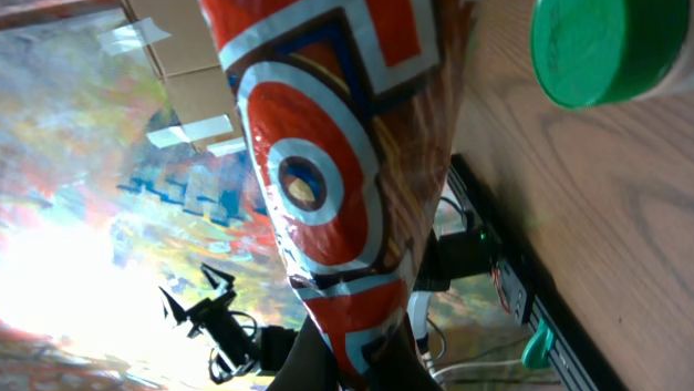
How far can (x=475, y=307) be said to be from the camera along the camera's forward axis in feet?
4.667

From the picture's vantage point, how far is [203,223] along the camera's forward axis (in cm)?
113.5

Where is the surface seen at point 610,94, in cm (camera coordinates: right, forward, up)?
(11.0, 15.0, 4.2)

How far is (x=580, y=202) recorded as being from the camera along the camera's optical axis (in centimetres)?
31.4

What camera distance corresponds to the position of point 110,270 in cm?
120.4

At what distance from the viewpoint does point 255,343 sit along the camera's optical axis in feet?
2.141

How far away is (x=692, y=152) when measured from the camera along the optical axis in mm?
205

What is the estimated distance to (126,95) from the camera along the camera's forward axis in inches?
34.66

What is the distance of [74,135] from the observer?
926 millimetres

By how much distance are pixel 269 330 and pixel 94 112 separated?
2.343ft

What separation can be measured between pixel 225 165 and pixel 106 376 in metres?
1.244

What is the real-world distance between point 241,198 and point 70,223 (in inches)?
20.98

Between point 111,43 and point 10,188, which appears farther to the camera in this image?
point 10,188

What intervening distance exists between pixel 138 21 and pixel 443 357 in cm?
155.1

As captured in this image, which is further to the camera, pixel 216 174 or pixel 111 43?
pixel 216 174

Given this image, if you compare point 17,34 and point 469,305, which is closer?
point 17,34

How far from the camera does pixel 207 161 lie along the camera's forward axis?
3.323 ft

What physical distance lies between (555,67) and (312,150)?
0.561 ft

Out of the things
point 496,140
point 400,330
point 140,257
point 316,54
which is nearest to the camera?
point 316,54

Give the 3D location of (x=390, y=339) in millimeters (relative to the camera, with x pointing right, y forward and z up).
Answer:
(8, 67, -27)

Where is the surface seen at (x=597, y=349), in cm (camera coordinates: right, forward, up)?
(23.1, 33.2, -14.2)

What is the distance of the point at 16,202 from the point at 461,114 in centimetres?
123.7

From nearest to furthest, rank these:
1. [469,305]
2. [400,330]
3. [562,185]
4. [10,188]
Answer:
[400,330] → [562,185] → [10,188] → [469,305]
